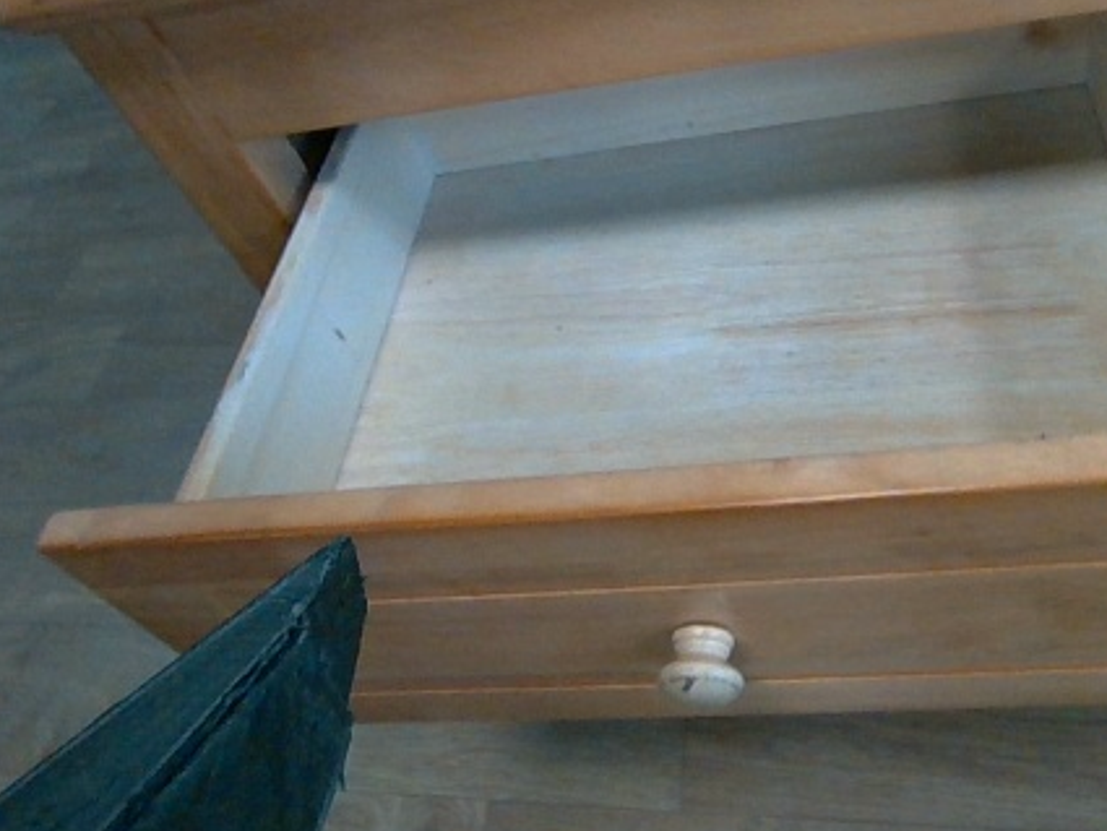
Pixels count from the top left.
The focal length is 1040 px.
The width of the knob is 2.0 cm.
